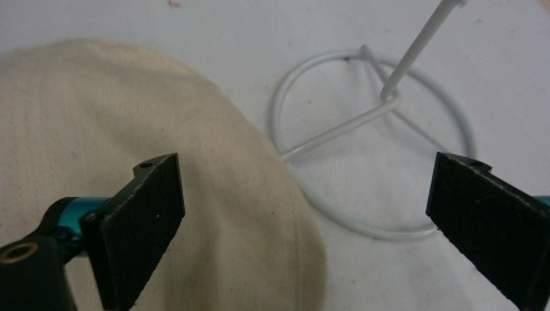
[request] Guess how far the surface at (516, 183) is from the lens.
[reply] Roughly 17.9 cm.
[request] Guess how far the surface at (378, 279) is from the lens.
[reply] Roughly 13.9 cm.
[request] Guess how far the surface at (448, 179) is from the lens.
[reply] Roughly 8.8 cm.
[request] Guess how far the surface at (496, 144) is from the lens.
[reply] Roughly 19.2 cm.
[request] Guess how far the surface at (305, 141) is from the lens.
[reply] Roughly 16.7 cm.
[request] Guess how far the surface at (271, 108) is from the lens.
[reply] Roughly 17.9 cm.
